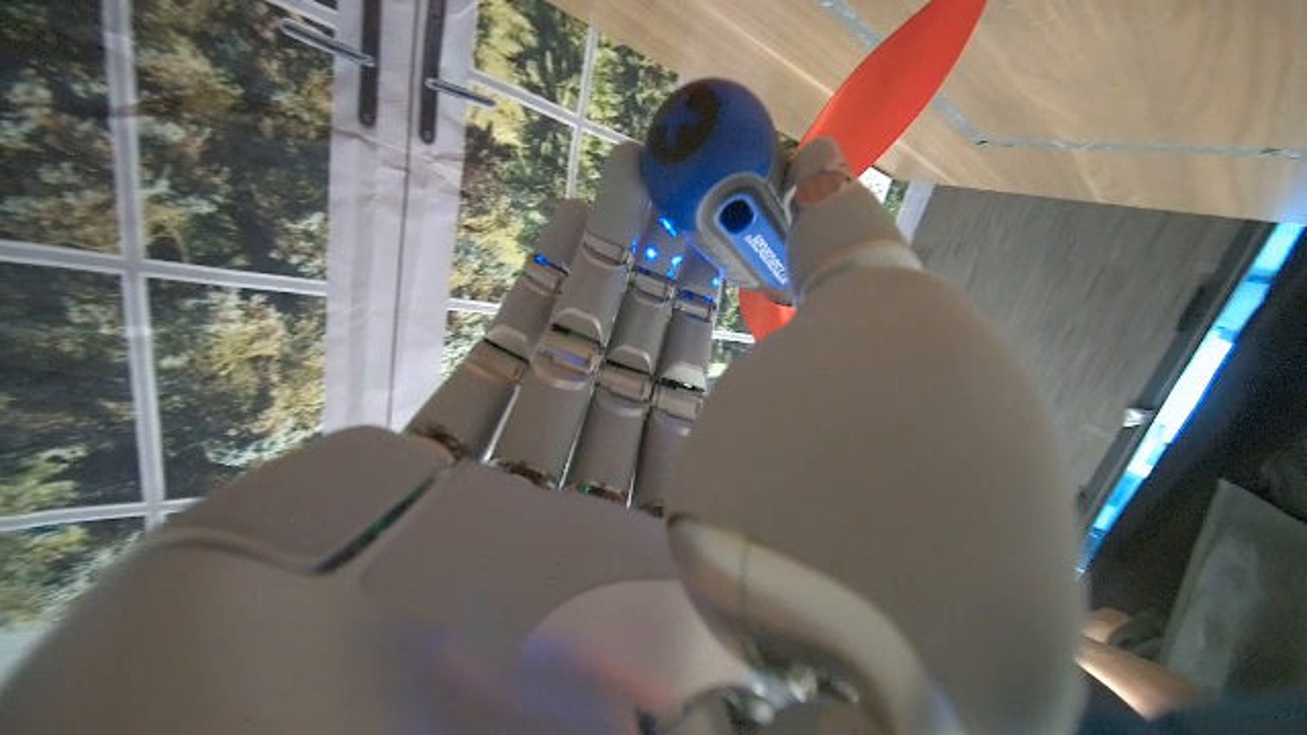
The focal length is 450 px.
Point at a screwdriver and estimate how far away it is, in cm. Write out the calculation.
Position in the image: (711, 150)
Edges: (653, 203), (779, 177)
Span in the image = √((779 - 653)² + (203 - 177)²) = 129 px
Actual span ≈ 3.0 cm
Distance = focal length · actual span / span in the image = 450 · 3.0 / 129 = 10.5 cm
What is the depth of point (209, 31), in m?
0.32
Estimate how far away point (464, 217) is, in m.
0.45
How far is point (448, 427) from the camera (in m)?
0.09
